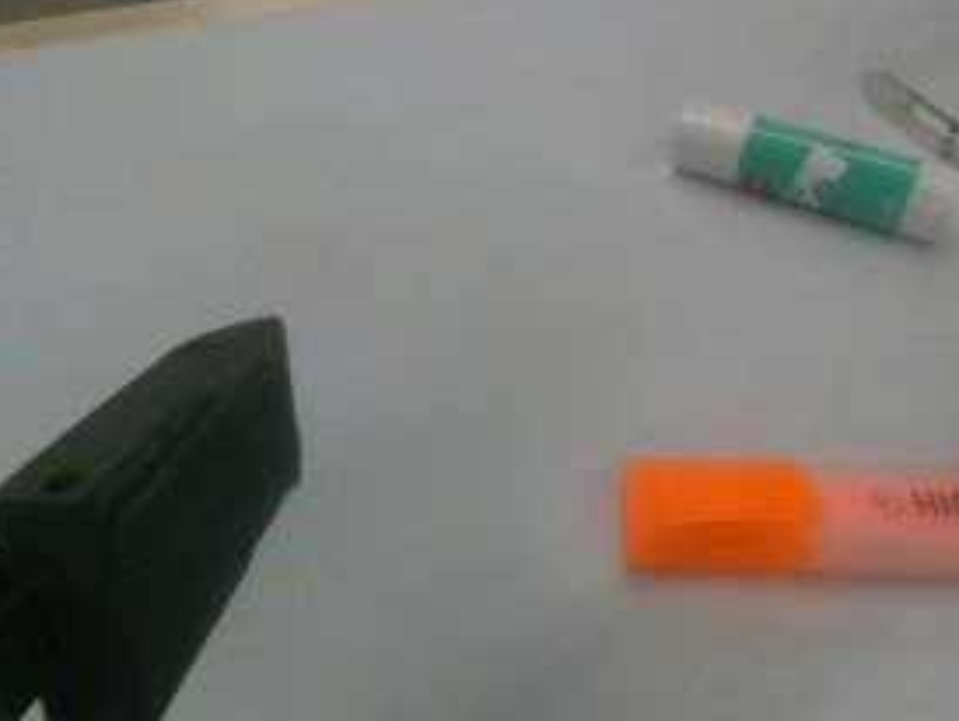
I'm curious how long the glue stick at (761, 152) is. (in mm) A rough figure will do. Use a full sentence.
Answer:
The longest side of the glue stick at (761, 152) is approximately 94mm.
Which one's nearer, the glue stick at (761, 152) or the pen at (894, 99)? Use a full sentence.
Answer:
Between the pen at (894, 99) and the glue stick at (761, 152), the nearer to the camera turns out to be the glue stick.
Not the length, the width: how wide is the glue stick at (761, 152) (mm)? A rough figure will do. Use a full sentence.
Answer:
The glue stick at (761, 152) has a width of 25mm.
